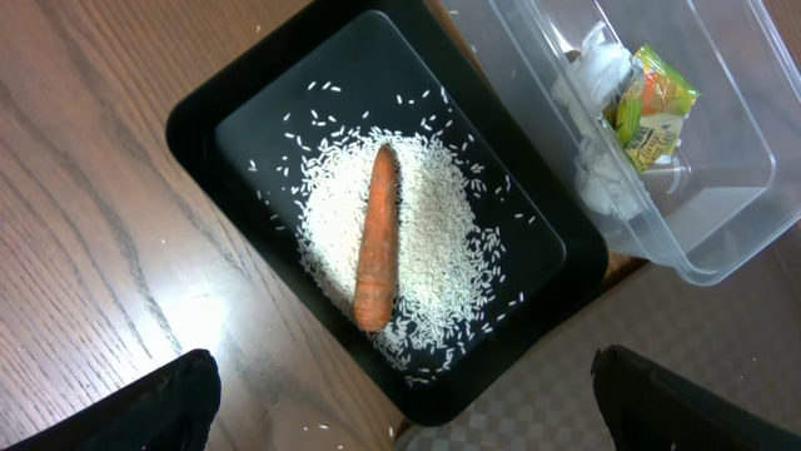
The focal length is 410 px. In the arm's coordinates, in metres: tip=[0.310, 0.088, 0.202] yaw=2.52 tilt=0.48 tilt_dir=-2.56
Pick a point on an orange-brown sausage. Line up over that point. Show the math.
Orange-brown sausage: at (374, 238)
Spot straight below the gripper: (349, 268)
Error right in the image ≈ 0.015 m
Error up in the image ≈ 0.023 m
Image right, in the arm's axes = (cos(yaw), sin(yaw)) = (cos(2.52), sin(2.52)) = (-0.813, 0.582)
Image up, in the arm's axes = (-sin(yaw), cos(yaw)) = (-0.582, -0.813)
Move = error right * image right + error up * image up = 0.015 * (-0.813, 0.582) + 0.023 * (-0.582, -0.813) = (-0.026, -0.010) m
Target = tip + move = (0.310, 0.088) + (-0.026, -0.010) = (0.284, 0.078) m
Distance to move = sqrt((-0.026)^2 + (-0.010)^2) = 0.028 m
Lined up before moving (within 0.02 m)? 0.028 >= 0.02, so no
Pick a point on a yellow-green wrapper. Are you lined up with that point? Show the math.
Yellow-green wrapper: at (652, 107)
Spot straight below the gripper: (349, 268)
Error right in the image ≈ 0.203 m
Error up in the image ≈ 0.116 m
Image right, in the arm's axes = (cos(yaw), sin(yaw)) = (cos(2.52), sin(2.52)) = (-0.813, 0.582)
Image up, in the arm's axes = (-sin(yaw), cos(yaw)) = (-0.582, -0.813)
Move = error right * image right + error up * image up = 0.203 * (-0.813, 0.582) + 0.116 * (-0.582, -0.813) = (-0.233, 0.024) m
Target = tip + move = (0.310, 0.088) + (-0.233, 0.024) = (0.077, 0.112) m
Distance to move = sqrt((-0.233)^2 + 0.024^2) = 0.234 m
Lined up (within 0.02 m)? 0.234 >= 0.02, so no
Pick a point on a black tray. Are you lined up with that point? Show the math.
Black tray: at (200, 113)
Spot straight below the gripper: (349, 268)
Error right in the image ≈ -0.099 m
Error up in the image ≈ 0.104 m
Image right, in the arm's axes = (cos(yaw), sin(yaw)) = (cos(2.52), sin(2.52)) = (-0.813, 0.582)
Image up, in the arm's axes = (-sin(yaw), cos(yaw)) = (-0.582, -0.813)
Move = error right * image right + error up * image up = -0.099 * (-0.813, 0.582) + 0.104 * (-0.582, -0.813) = (0.020, -0.142) m
Target = tip + move = (0.310, 0.088) + (0.020, -0.142) = (0.330, -0.054) m
Distance to move = sqrt(0.020^2 + (-0.142)^2) = 0.143 m
Lined up (within 0.02 m)? 0.143 >= 0.02, so no
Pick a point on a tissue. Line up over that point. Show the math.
Tissue: at (601, 176)
Spot straight below the gripper: (349, 268)
Error right in the image ≈ 0.160 m
Error up in the image ≈ 0.067 m
Image right, in the arm's axes = (cos(yaw), sin(yaw)) = (cos(2.52), sin(2.52)) = (-0.813, 0.582)
Image up, in the arm's axes = (-sin(yaw), cos(yaw)) = (-0.582, -0.813)
Move = error right * image right + error up * image up = 0.160 * (-0.813, 0.582) + 0.067 * (-0.582, -0.813) = (-0.169, 0.039) m
Target = tip + move = (0.310, 0.088) + (-0.169, 0.039) = (0.141, 0.127) m
Distance to move = sqrt((-0.169)^2 + 0.039^2) = 0.173 m
Lined up before moving (within 0.02 m)? 0.173 >= 0.02, so no
